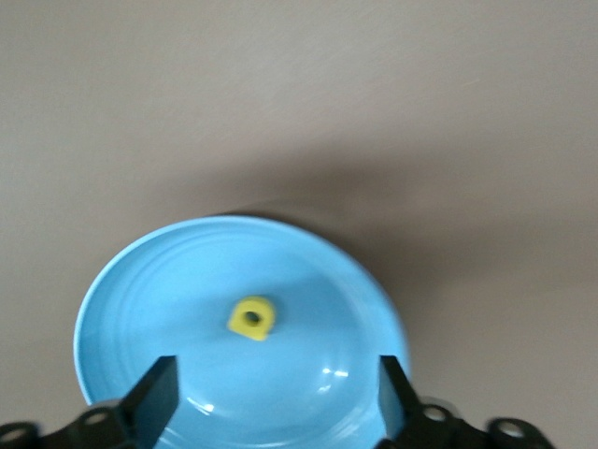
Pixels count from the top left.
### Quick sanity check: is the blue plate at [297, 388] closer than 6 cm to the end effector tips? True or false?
false

